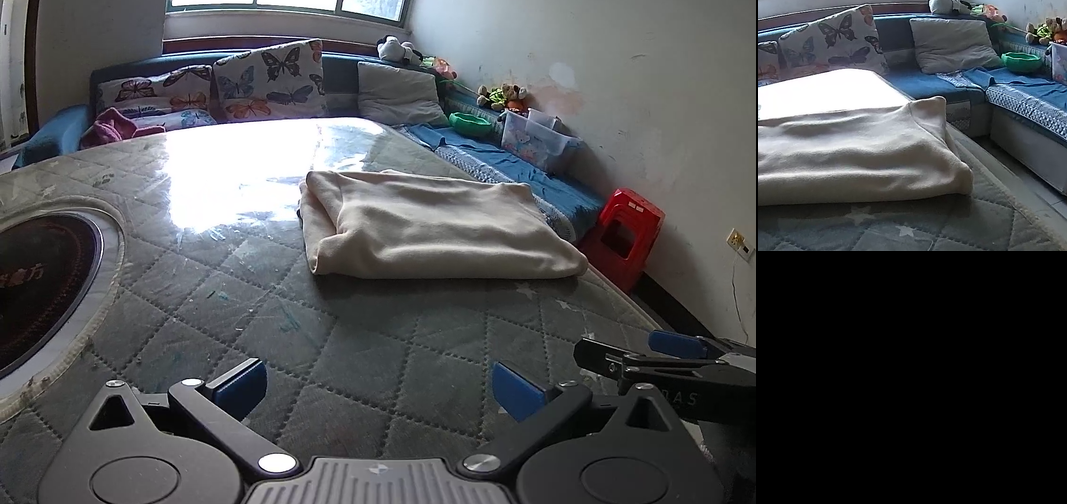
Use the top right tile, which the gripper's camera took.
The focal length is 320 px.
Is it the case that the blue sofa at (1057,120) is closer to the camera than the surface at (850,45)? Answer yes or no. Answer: Yes.
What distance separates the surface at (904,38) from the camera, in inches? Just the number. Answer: 86.8
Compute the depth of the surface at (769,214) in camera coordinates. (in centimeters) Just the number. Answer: 24.6
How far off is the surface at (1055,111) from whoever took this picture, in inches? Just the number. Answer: 55.8
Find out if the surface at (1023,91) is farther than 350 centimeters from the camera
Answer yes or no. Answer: No.
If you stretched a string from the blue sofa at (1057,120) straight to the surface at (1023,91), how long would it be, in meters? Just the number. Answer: 0.348
